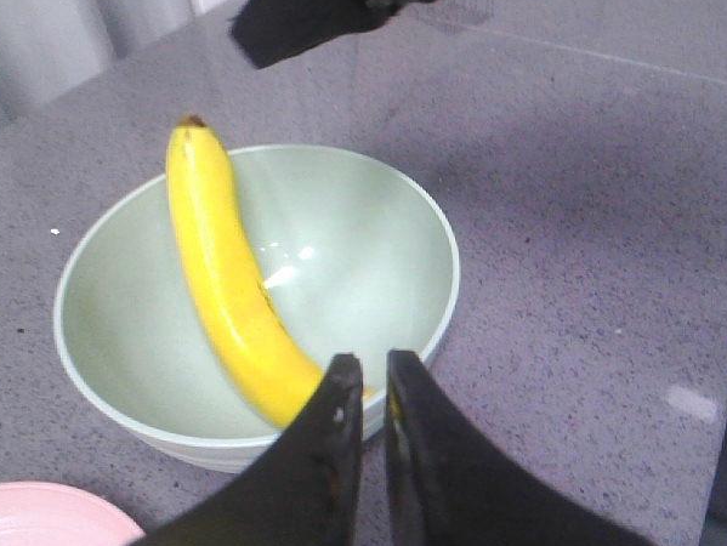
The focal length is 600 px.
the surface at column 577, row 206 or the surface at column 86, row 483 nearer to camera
the surface at column 86, row 483
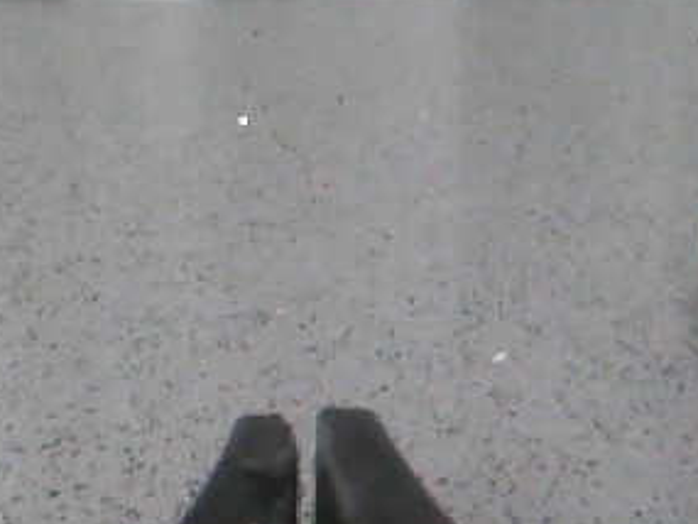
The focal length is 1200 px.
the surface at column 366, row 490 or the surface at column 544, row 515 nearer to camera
the surface at column 366, row 490
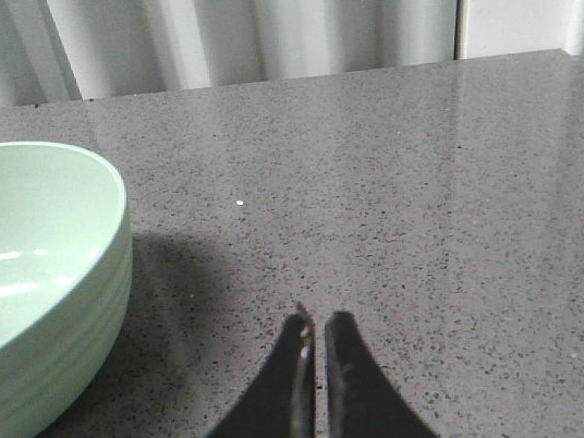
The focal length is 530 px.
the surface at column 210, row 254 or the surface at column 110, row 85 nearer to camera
the surface at column 210, row 254
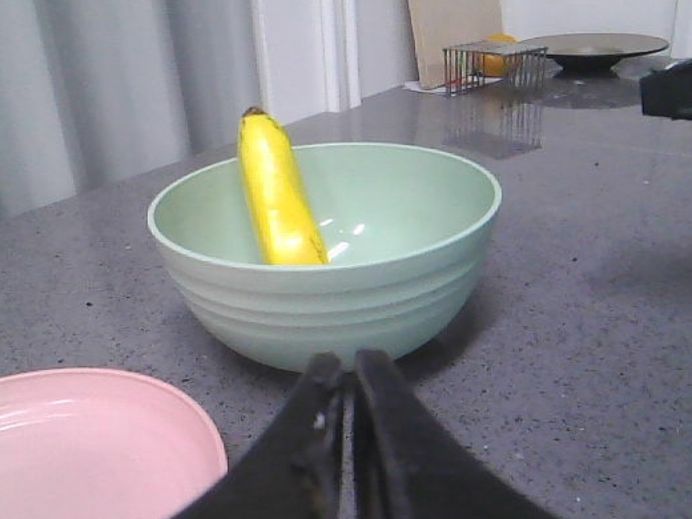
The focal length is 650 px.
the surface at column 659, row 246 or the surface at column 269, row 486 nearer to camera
the surface at column 269, row 486
